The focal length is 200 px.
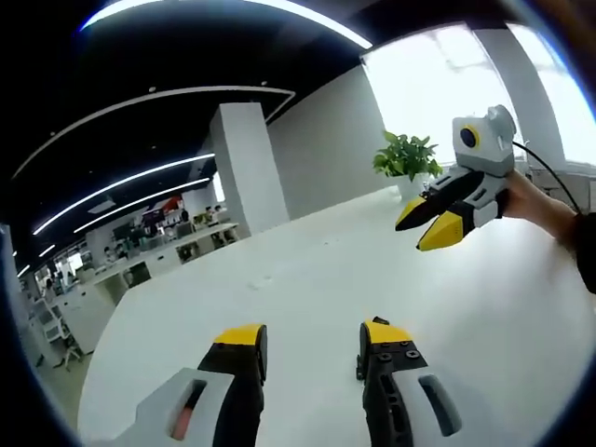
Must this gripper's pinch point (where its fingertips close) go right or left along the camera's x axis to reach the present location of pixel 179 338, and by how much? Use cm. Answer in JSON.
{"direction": "left", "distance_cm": 21.2}

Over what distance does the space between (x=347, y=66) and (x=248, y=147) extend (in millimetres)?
1981

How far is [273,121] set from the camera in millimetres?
3475

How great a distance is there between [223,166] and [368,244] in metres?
3.007

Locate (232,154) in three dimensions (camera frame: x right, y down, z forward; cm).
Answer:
(-109.6, -117.8, 261.5)

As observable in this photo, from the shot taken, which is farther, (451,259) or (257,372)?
(451,259)

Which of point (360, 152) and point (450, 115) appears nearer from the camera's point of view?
point (450, 115)

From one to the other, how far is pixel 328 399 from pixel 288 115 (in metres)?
3.833

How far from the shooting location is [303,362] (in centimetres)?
17.7

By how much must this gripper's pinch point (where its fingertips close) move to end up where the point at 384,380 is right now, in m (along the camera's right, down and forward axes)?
(0.029, 0.000, -0.074)

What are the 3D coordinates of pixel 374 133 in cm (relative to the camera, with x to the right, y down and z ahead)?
(89.7, -131.0, 224.1)

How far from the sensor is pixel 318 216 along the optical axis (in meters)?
1.051

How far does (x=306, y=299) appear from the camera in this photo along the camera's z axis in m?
0.306

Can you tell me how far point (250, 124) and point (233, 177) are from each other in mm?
954

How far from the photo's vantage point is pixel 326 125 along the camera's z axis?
2.711 meters

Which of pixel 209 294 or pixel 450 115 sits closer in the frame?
pixel 209 294

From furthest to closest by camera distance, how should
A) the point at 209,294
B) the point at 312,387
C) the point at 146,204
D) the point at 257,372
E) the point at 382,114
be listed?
the point at 146,204 > the point at 382,114 > the point at 209,294 > the point at 312,387 > the point at 257,372

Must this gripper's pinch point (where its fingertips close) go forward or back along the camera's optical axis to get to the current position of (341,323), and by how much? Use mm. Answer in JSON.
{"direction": "forward", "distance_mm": 103}

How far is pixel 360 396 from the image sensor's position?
0.119 m

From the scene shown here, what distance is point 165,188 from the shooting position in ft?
13.228

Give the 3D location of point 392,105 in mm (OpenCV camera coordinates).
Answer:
(1084, -1610, 1929)

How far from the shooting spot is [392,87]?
1.807 metres

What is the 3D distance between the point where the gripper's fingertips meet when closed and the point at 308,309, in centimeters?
16.4

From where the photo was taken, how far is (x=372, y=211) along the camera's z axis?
83.0 centimetres

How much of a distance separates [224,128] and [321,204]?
2.022 meters

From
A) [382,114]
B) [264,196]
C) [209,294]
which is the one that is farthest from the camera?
[264,196]

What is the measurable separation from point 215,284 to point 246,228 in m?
2.504
